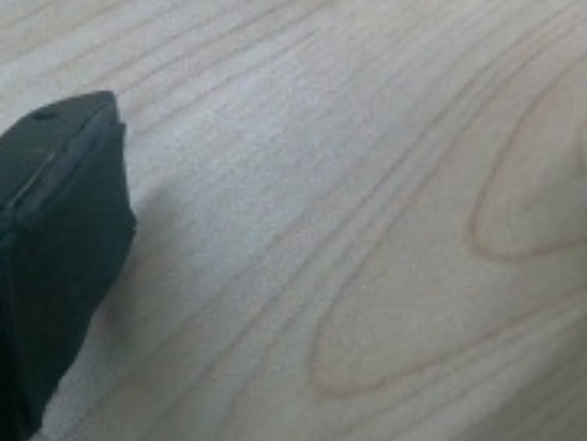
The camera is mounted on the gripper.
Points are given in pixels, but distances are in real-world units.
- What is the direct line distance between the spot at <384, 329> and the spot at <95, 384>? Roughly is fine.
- 0.04 metres.
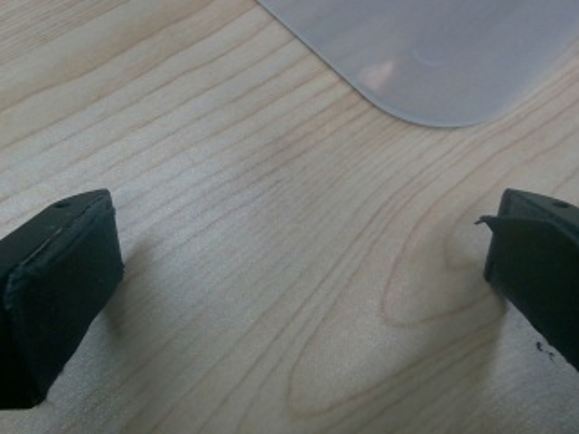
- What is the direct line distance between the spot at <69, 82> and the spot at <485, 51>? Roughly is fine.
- 0.13 metres.
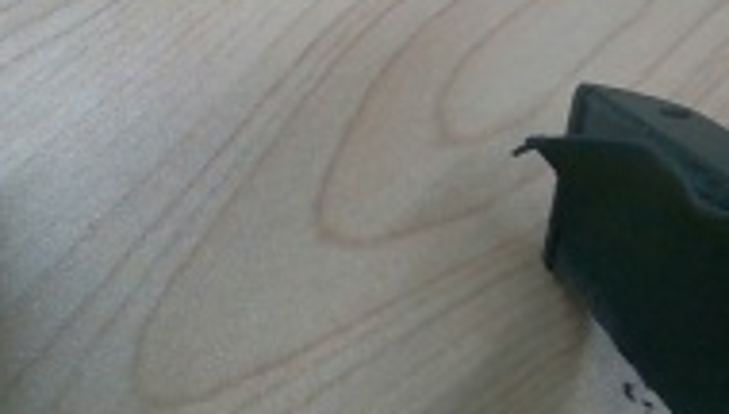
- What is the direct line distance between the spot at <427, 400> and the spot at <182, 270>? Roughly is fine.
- 0.03 metres.
